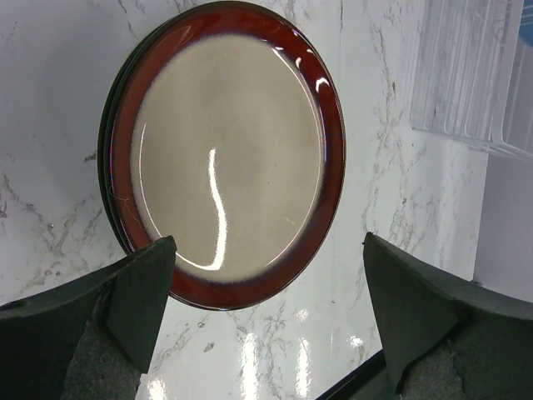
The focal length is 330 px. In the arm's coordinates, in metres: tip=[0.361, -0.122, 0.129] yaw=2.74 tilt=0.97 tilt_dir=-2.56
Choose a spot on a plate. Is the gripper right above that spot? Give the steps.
Plate: pixel (221, 143)
Going straight down, the gripper lands at: (180, 215)
Error right in the image ≈ 0.031 m
Error up in the image ≈ 0.049 m
Image right, in the arm's axes = (cos(yaw), sin(yaw)) = (cos(2.74), sin(2.74)) = (-0.920, 0.391)
Image up, in the arm's axes = (-sin(yaw), cos(yaw)) = (-0.391, -0.920)
Move = error right · image right + error up · image up = 0.031 · (-0.920, 0.391) + 0.049 · (-0.391, -0.920) = (-0.048, -0.033) m
New position = tip + move = (0.361, -0.122) + (-0.048, -0.033) = (0.313, -0.155) m
Length of the move = √((-0.048)² + (-0.033)²) = 0.058 m
Lined up (within 0.02 m)? 0.058 ≥ 0.02, so no
